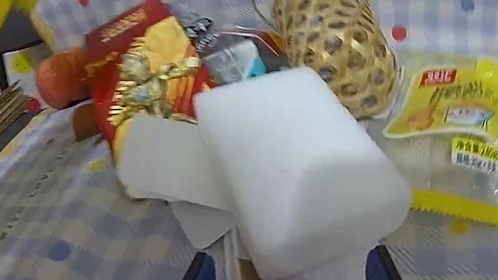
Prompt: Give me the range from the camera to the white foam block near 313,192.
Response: Around 12.3 cm.

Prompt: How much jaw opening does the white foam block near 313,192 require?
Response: About 5.8 cm, judging by the image.

